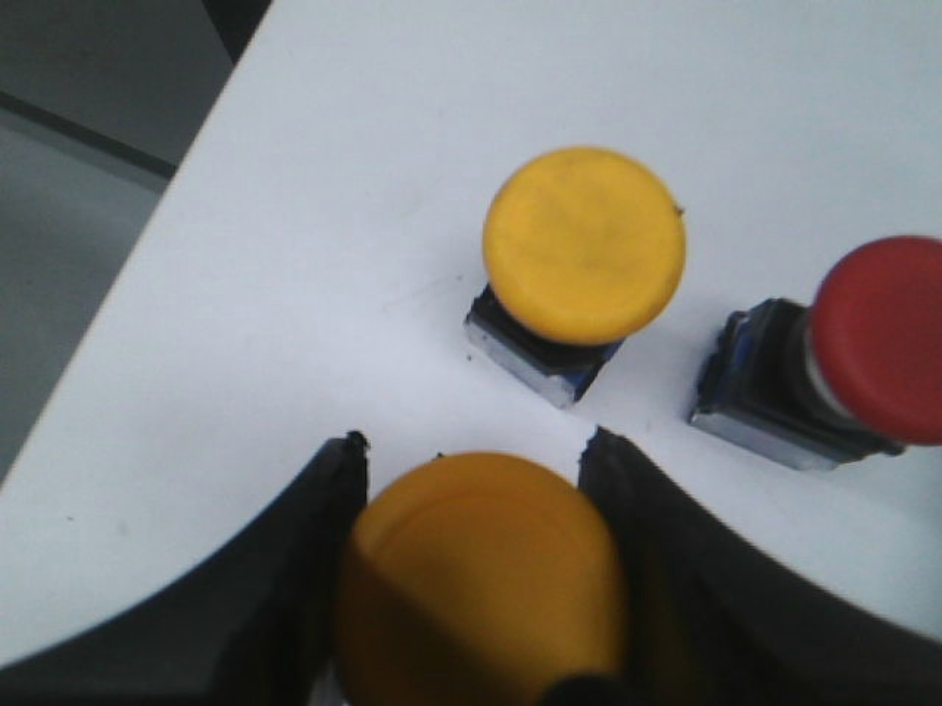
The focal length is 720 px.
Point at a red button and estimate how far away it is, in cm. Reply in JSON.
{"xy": [877, 305], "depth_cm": 13.2}
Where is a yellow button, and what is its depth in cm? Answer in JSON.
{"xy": [583, 228], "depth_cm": 13.5}
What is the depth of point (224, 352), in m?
0.20
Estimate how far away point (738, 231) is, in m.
0.22
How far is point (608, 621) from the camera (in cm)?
9.8
